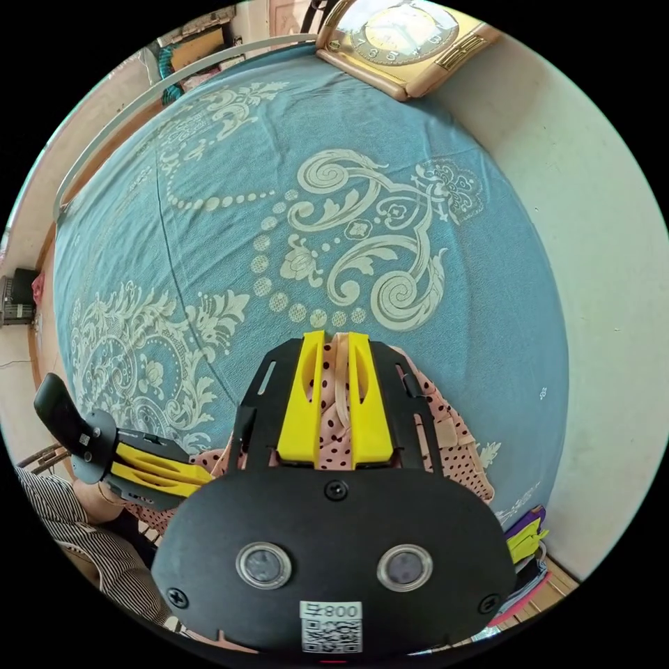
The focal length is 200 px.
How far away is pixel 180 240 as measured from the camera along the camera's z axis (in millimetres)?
188

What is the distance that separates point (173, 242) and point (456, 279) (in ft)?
1.235

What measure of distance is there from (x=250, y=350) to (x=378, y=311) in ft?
0.490

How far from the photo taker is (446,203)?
0.207 m

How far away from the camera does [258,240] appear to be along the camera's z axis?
19.9 centimetres

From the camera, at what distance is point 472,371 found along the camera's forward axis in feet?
0.740

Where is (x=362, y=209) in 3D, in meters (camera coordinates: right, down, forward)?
(0.032, -0.159, 0.204)

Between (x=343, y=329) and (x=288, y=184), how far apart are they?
19.7 cm

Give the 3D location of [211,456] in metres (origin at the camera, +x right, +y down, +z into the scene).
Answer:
(-0.161, 0.149, 0.195)

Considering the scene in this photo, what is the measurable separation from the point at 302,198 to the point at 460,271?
0.720 feet

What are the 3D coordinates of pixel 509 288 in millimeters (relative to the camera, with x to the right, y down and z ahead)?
(265, -81, 223)

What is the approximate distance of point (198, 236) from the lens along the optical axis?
191 mm

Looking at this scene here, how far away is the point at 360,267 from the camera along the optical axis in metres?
0.209

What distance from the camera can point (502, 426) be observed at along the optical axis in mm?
237

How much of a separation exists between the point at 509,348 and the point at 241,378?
37.5cm

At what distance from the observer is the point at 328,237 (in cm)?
20.5

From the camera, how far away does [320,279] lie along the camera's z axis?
207mm

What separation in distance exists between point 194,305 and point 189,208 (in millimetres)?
144
